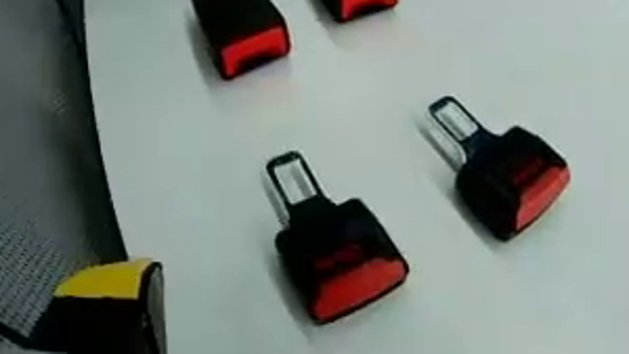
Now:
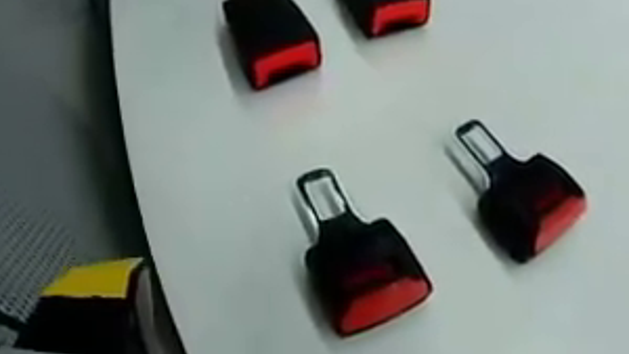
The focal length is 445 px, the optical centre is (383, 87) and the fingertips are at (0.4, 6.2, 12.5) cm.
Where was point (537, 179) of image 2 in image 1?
[515, 152]
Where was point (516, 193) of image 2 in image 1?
[494, 168]
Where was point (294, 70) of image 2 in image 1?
[264, 57]
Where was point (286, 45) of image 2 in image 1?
[254, 32]
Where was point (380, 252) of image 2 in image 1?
[353, 234]
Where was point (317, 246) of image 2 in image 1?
[288, 230]
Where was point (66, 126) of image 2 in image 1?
[43, 131]
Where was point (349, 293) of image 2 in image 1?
[322, 278]
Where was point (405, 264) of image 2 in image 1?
[379, 246]
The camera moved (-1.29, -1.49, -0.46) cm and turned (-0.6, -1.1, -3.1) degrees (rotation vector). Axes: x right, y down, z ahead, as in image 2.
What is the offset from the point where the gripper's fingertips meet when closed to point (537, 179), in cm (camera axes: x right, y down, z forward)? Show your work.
Same point in image 1: (515, 152)
Lens distortion: too large to triangulate
Estimated depth ≈ 24.0 cm
Right of the camera ≈ 8.8 cm
Down from the camera ≈ 5.3 cm
Offset = (right, down, depth) - fingertips = (8.8, 5.3, 24.0) - (0.4, 6.2, 12.5) = (8.4, -0.9, 11.5) cm
Between the fingers? no
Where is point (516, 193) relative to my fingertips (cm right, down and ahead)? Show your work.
Same point in image 1: (494, 168)
Lens distortion: too large to triangulate
Estimated depth ≈ 23.4 cm
Right of the camera ≈ 7.4 cm
Down from the camera ≈ 5.9 cm
Offset = (right, down, depth) - fingertips = (7.4, 5.9, 23.4) - (0.4, 6.2, 12.5) = (7.0, -0.3, 10.9) cm
Between the fingers? no
